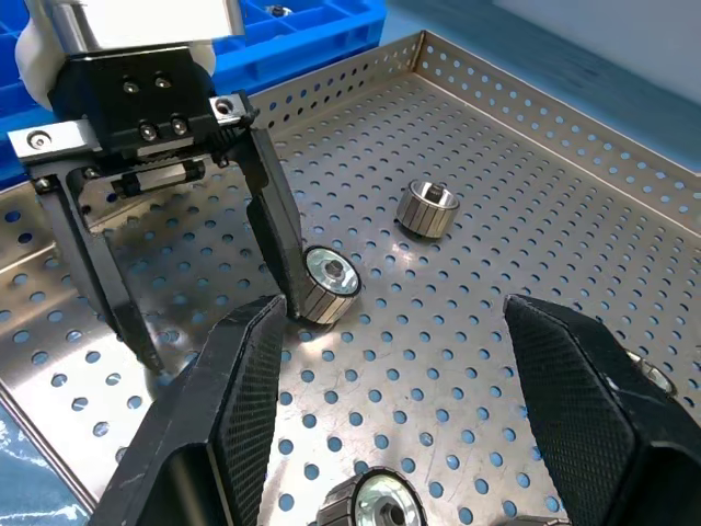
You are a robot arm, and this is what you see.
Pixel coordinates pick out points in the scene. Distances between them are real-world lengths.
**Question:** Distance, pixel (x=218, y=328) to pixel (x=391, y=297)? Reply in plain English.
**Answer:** The distance separating pixel (x=218, y=328) and pixel (x=391, y=297) is roughly 0.167 meters.

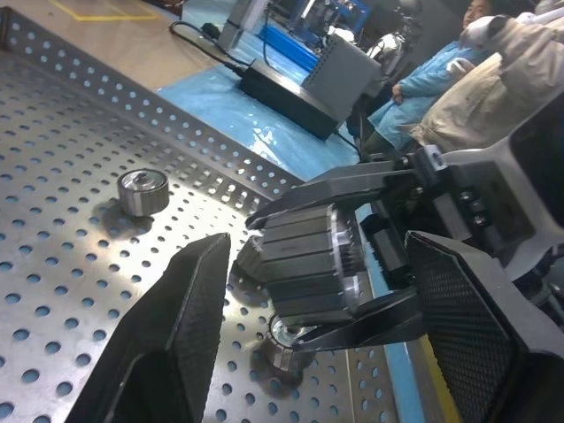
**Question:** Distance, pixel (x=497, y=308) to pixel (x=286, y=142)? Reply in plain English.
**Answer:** The distance separating pixel (x=497, y=308) and pixel (x=286, y=142) is roughly 0.513 meters.

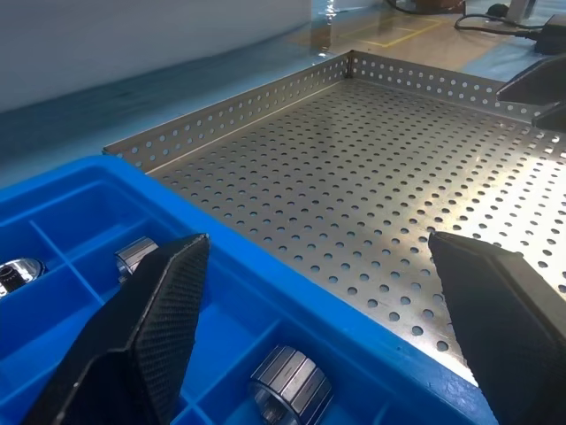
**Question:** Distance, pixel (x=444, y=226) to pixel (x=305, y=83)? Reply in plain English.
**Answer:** The distance separating pixel (x=444, y=226) and pixel (x=305, y=83) is roughly 0.299 meters.

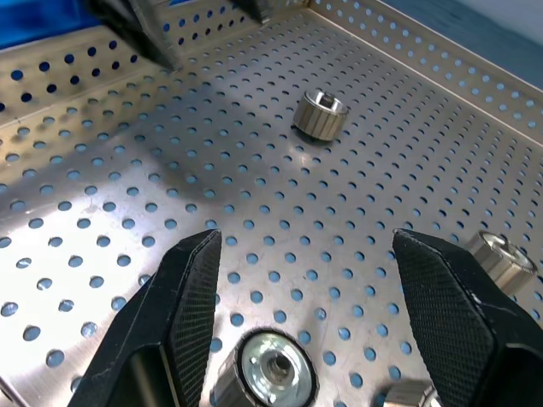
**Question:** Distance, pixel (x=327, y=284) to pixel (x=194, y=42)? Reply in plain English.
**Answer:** The distance separating pixel (x=327, y=284) and pixel (x=194, y=42) is roughly 0.220 meters.

